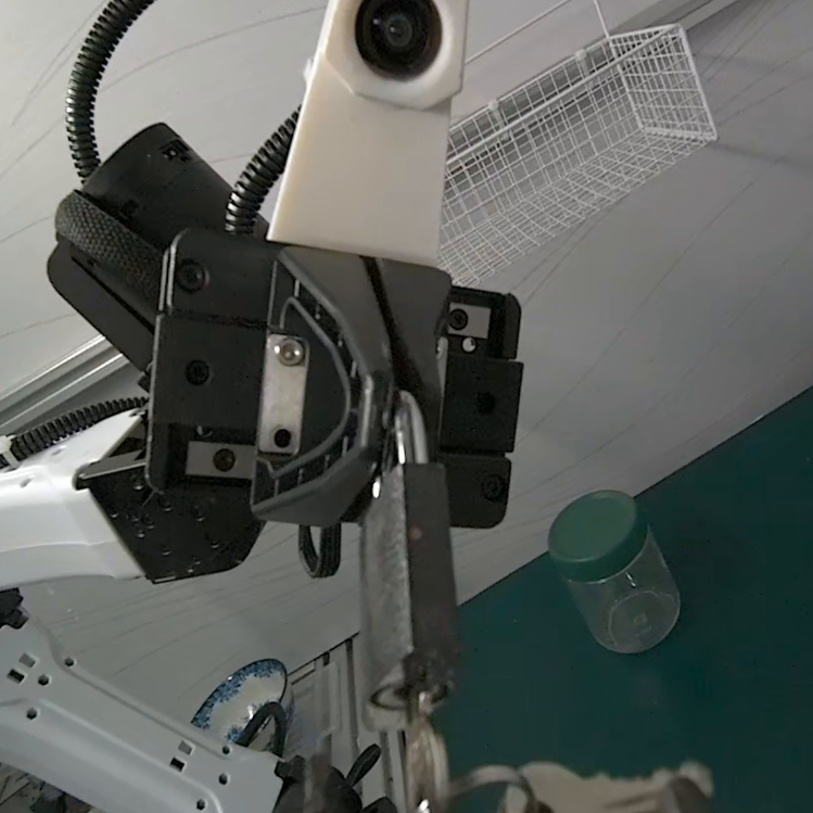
For a vector drawn from the green-lidded jar to the padlock in image coordinates, does its horizontal component point right or left?

left

Looking from the camera, should the label 'the padlock is on the right of the green-lidded jar' be rejected?

yes

If you set aside whichever of the padlock and the green-lidded jar is farther from the camera, is the padlock what remains?

yes

If the camera fired its flash, would the padlock catch less of that light than the green-lidded jar?

no

